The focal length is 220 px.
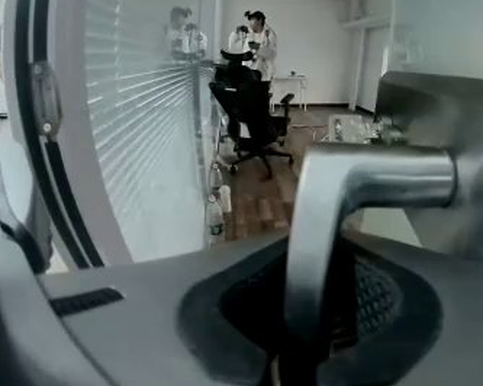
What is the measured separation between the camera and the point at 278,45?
13.338 ft

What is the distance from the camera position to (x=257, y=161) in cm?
243.2

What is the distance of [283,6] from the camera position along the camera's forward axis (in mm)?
3588

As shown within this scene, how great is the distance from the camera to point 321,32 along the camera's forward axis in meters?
3.84

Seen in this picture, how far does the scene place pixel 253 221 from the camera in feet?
5.36

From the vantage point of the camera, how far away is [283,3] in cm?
355.2

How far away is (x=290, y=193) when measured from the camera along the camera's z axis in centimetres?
189.4

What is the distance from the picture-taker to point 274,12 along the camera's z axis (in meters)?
3.67

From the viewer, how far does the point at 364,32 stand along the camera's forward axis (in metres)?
3.44
